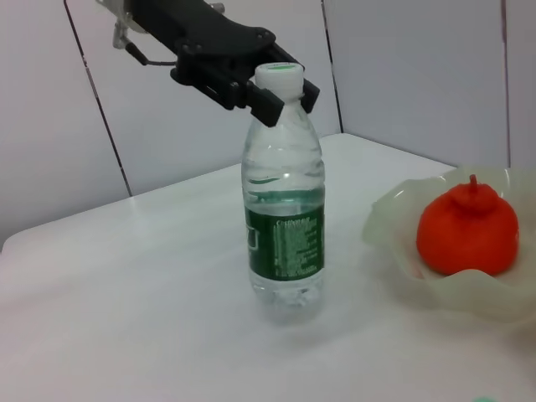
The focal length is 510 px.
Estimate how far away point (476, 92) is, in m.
0.600
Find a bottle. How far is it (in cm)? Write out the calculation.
Pixel: (283, 176)
Edge pixels: (243, 187), (324, 187)
Apparent size = 324 − 243 = 81 px
Actual size ≈ 6.1 cm
Distance from the camera = focal length × actual size ÷ apparent size = 510 × 6.1 ÷ 81 = 38.4 cm
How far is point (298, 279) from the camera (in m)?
0.389
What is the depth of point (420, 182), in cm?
50.6
